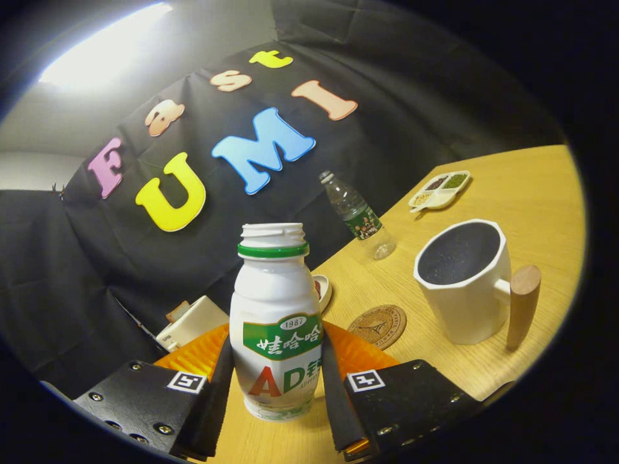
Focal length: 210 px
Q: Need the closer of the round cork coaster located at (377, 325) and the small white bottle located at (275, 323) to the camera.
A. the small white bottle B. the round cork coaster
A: A. the small white bottle
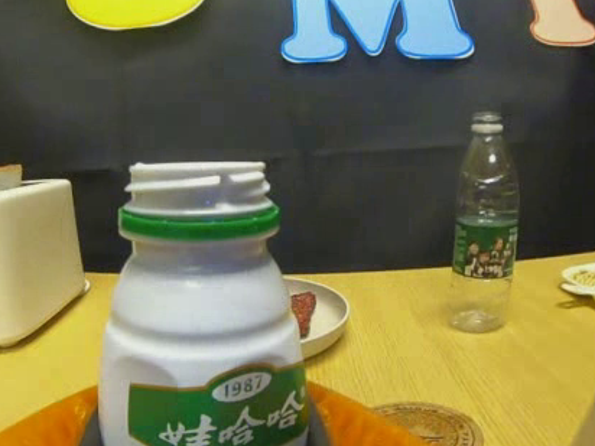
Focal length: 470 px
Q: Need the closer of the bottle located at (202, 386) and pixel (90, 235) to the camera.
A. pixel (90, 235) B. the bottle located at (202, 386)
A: B. the bottle located at (202, 386)
